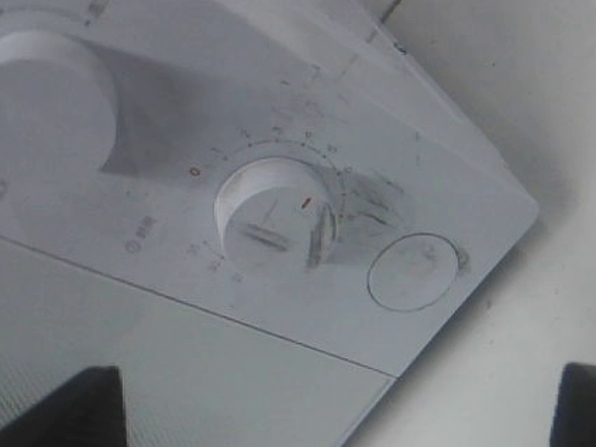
- Shifting my gaze from the round button at x=416, y=268 to the timer knob at x=275, y=219 in this shot, do my eyes move left or right?
- Left
- Turned a quarter turn clockwise, would the timer knob at x=275, y=219 sit above the round button at x=416, y=268 in the picture?
- Yes
